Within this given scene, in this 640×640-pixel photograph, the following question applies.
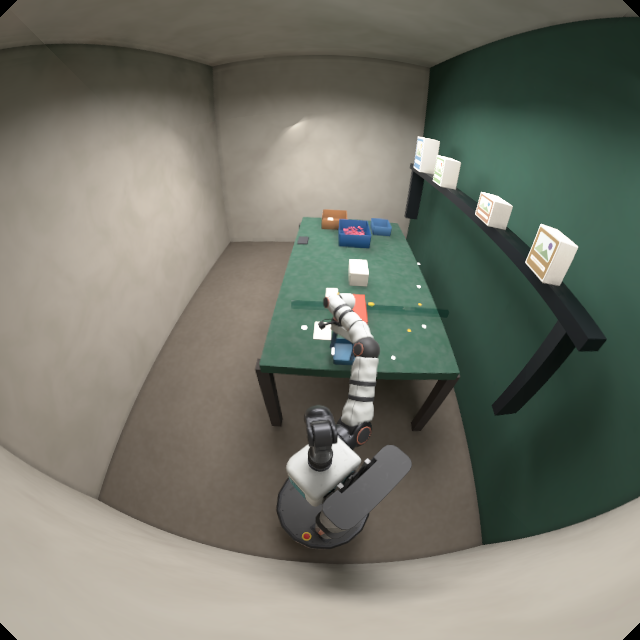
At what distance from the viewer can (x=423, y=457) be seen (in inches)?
61.39

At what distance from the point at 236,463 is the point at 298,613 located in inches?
56.47

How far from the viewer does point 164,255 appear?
216.3cm

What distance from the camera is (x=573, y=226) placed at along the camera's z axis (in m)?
0.745

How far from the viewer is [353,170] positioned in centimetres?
302.0

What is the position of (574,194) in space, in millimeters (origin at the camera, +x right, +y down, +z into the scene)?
(1139, -562, 697)

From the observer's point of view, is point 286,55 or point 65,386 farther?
point 286,55

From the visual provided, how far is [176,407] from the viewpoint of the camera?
1788mm

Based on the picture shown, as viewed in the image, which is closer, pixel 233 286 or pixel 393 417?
pixel 393 417

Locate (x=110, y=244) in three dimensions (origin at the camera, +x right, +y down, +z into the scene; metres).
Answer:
(-1.495, -0.539, 1.428)

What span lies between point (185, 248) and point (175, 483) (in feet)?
7.415

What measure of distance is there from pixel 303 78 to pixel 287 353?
3.151 m

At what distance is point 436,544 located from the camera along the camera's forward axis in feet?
3.602

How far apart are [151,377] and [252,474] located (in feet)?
4.124

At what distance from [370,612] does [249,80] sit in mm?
4060

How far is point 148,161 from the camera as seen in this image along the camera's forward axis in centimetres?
162.9

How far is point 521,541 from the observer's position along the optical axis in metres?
0.668

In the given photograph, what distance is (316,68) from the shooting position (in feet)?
6.935

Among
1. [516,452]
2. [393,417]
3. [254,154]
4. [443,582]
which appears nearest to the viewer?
[443,582]

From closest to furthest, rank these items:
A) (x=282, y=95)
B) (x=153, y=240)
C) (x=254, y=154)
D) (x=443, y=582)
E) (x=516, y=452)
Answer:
1. (x=443, y=582)
2. (x=516, y=452)
3. (x=153, y=240)
4. (x=282, y=95)
5. (x=254, y=154)

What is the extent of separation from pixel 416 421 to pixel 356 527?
0.842m

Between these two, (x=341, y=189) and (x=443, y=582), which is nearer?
(x=443, y=582)

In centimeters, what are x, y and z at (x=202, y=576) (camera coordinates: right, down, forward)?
(-28.8, 62.8, 38.4)
